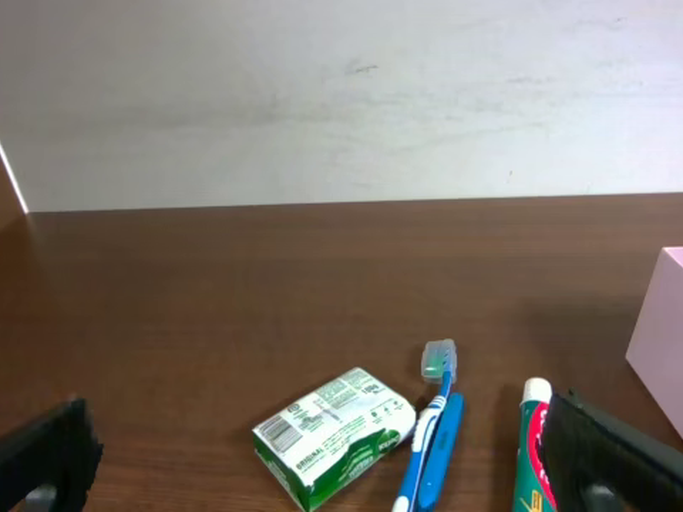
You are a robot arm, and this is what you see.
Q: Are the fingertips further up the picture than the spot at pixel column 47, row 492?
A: yes
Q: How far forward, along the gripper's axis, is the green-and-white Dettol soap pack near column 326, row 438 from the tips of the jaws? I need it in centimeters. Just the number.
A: 11.5
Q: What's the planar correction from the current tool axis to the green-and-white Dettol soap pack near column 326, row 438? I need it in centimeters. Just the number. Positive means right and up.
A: 0.2, -13.1
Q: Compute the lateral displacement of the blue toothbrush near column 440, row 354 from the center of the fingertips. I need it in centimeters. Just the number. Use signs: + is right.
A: 8.5
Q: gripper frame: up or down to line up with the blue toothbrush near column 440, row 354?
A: down
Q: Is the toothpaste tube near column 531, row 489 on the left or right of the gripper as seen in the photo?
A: right
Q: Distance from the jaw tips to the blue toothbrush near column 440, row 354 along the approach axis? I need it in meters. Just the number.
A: 0.199
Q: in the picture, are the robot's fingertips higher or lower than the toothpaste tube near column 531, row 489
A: higher
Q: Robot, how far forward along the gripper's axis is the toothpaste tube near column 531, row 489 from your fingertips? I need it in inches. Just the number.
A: 3.5
